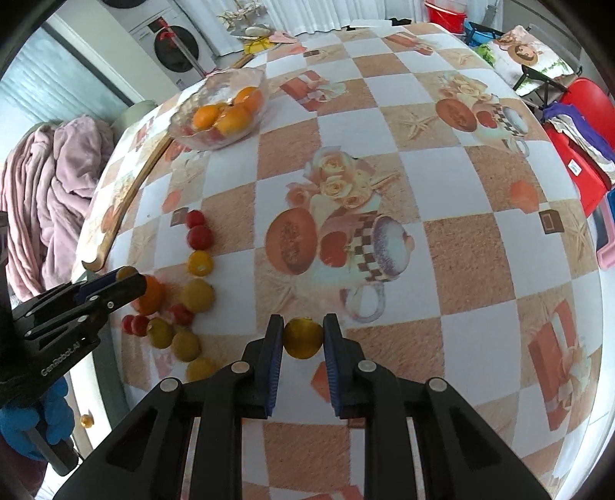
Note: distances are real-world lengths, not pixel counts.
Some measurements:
(1) How far do you reckon pixel column 438, row 241 is from pixel column 403, row 77?
Solution: 8.2 inches
(2) How far do you reckon pixel column 289, row 174 is from pixel column 115, row 248?
Solution: 10.5 inches
(3) How far do you reckon pixel column 175, row 99 is from pixel column 493, row 313?
Solution: 22.7 inches
(4) How much distance separates the camera from pixel column 459, row 126?
Solution: 6.1 inches
(5) Is distance camera to pixel column 438, row 241 smaller than 10 inches? Reply YES or NO.
Solution: YES
